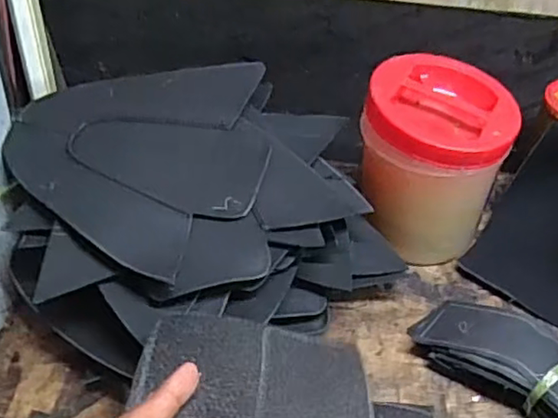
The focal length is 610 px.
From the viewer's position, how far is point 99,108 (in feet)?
1.701

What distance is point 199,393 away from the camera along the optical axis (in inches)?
12.98

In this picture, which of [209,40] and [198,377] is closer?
[198,377]

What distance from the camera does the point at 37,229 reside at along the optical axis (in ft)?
1.517

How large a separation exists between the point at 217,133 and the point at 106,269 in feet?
0.476

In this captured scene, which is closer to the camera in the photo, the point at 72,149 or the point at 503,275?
the point at 72,149

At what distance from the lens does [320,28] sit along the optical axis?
0.615m

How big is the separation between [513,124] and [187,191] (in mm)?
256

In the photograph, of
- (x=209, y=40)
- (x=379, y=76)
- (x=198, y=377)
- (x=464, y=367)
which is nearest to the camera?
(x=198, y=377)

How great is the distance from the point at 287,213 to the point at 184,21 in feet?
0.932

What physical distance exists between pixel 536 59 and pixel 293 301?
34.2 centimetres

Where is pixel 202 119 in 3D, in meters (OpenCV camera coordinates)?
(-0.061, -0.072, 0.518)

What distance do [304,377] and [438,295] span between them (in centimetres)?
21.1

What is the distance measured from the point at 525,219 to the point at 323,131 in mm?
219

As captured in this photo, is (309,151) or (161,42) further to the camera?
(161,42)

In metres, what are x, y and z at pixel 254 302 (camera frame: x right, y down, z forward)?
(-0.017, 0.067, 0.433)

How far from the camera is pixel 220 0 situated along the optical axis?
630mm

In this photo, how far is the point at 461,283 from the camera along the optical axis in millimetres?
525

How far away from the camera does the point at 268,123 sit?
51.7 centimetres

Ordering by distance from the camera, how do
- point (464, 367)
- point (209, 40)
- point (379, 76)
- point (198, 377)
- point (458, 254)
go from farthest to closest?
1. point (209, 40)
2. point (458, 254)
3. point (379, 76)
4. point (464, 367)
5. point (198, 377)

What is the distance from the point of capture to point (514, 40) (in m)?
0.581

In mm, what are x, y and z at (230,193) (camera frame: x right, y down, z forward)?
(-36, -11, 472)

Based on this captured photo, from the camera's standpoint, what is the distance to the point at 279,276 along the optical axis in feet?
1.468
